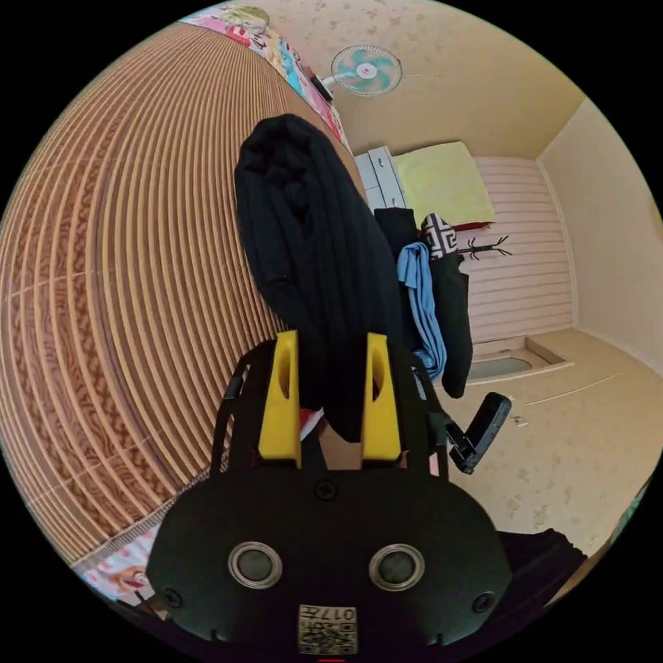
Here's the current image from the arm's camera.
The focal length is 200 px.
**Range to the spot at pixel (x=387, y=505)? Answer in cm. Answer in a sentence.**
The estimated depth of the spot at pixel (x=387, y=505) from the camera is 4.0 cm.

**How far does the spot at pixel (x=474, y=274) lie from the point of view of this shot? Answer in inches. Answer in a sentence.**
From the viewpoint of this photo, the spot at pixel (x=474, y=274) is 69.1 in away.

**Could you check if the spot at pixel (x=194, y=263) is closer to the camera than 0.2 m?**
yes

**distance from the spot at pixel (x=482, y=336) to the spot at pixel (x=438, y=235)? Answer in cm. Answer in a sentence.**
The vector from the spot at pixel (x=482, y=336) to the spot at pixel (x=438, y=235) has a length of 219.7 cm.

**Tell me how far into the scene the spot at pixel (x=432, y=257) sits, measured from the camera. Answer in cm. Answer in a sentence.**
From the viewpoint of this photo, the spot at pixel (x=432, y=257) is 37.4 cm away.

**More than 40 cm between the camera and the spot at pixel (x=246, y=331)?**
no

